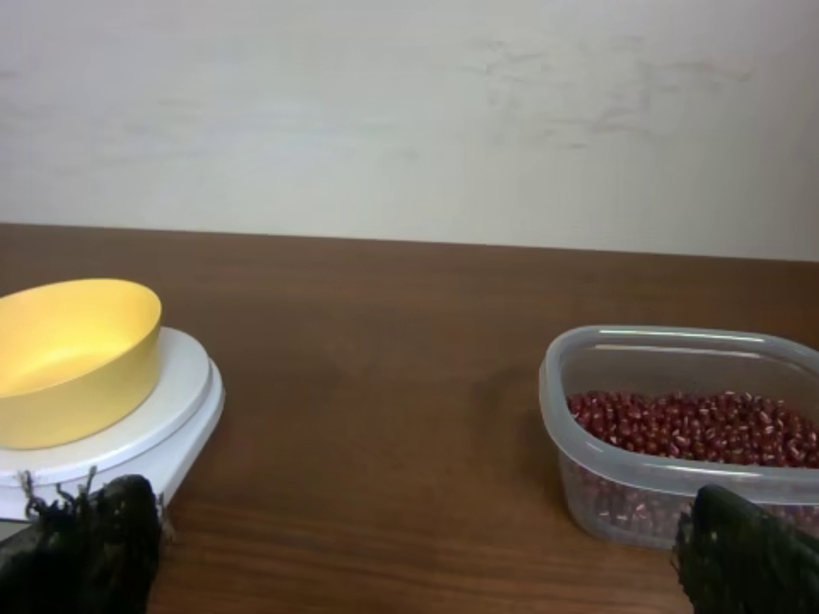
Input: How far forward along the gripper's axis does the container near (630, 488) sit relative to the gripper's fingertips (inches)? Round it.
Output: 5 inches
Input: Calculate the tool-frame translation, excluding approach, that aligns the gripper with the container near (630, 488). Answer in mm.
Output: right: 92 millimetres and down: 108 millimetres
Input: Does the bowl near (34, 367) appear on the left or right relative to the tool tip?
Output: left
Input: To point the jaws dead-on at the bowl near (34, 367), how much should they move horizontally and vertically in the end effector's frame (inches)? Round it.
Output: left: 10 inches and down: 4 inches
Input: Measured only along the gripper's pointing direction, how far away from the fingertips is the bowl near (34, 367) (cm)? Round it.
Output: 22 centimetres
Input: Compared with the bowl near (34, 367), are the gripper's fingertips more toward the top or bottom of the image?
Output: bottom
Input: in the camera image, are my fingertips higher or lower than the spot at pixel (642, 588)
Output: higher
